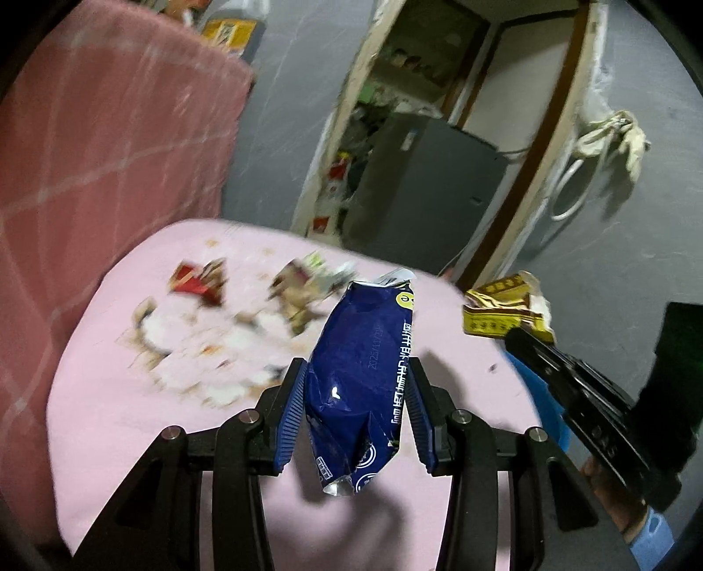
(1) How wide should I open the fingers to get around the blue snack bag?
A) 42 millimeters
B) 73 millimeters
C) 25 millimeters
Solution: A)
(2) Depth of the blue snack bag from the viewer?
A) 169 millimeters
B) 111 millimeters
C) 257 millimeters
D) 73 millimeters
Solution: B)
